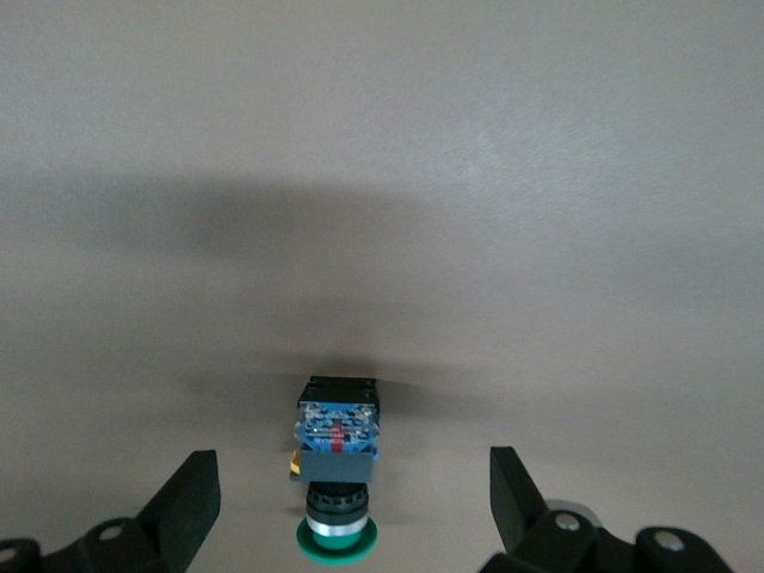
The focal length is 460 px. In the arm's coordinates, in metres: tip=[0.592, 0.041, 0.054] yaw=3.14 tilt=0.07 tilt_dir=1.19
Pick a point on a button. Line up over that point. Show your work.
Button: at (337, 472)
Where the gripper would land: (360, 415)
Offset right in the picture ≈ -0.011 m
Offset up in the picture ≈ -0.026 m
Picture right, in the arm's axes = (cos(yaw), sin(yaw)) = (cos(3.14), sin(3.14)) = (-1.000, 0.002)
Picture up, in the arm's axes = (-sin(yaw), cos(yaw)) = (-0.002, -1.000)
Move = offset right × picture right + offset up × picture up = -0.011 × (-1.000, 0.002) + (-0.026) × (-0.002, -1.000) = (0.011, 0.026) m
New position = tip + move = (0.592, 0.041) + (0.011, 0.026) = (0.603, 0.067) m
Length of the move = √(0.011² + 0.026²) = 0.028 m
Lined up before moving (within 0.02 m)? 0.028 ≥ 0.02, so no
